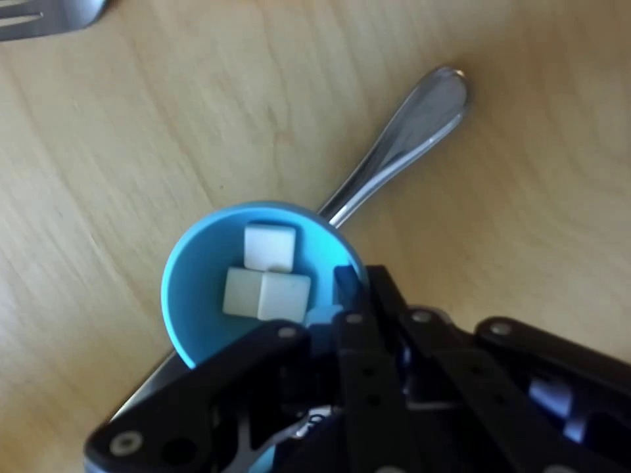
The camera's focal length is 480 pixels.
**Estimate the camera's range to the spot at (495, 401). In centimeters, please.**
~9.1 cm.

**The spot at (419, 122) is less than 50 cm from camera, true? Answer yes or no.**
Yes.

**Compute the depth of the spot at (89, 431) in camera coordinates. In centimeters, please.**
~23.3 cm.

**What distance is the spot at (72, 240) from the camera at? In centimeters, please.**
~20.5 cm.

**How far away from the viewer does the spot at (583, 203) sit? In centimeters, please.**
~24.7 cm.

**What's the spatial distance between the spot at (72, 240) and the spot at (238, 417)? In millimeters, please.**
~144 mm.

